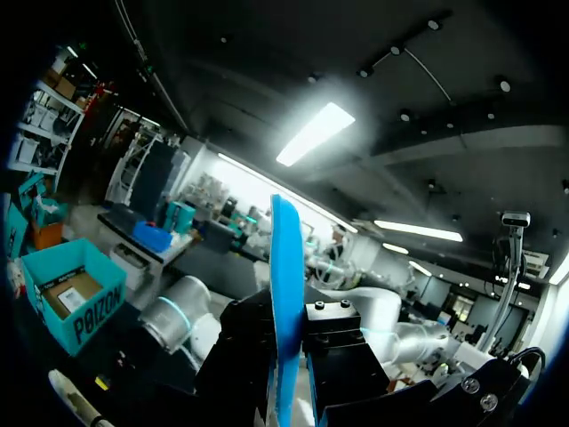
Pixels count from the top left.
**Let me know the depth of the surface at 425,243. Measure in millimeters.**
4721

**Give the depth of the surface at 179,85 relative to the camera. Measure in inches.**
121.4

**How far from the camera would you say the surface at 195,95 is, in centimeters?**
338.9

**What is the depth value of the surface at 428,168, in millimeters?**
2370

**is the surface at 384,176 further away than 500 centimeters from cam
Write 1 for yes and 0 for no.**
0

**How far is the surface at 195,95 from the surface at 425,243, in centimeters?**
761.2

